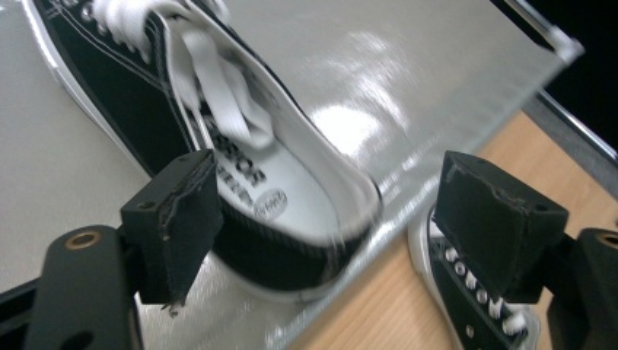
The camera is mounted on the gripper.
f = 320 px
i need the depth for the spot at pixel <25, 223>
around 31.5 centimeters

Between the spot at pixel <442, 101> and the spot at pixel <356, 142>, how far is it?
around 15.7 centimeters

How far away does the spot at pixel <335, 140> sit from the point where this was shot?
around 41.2 centimeters

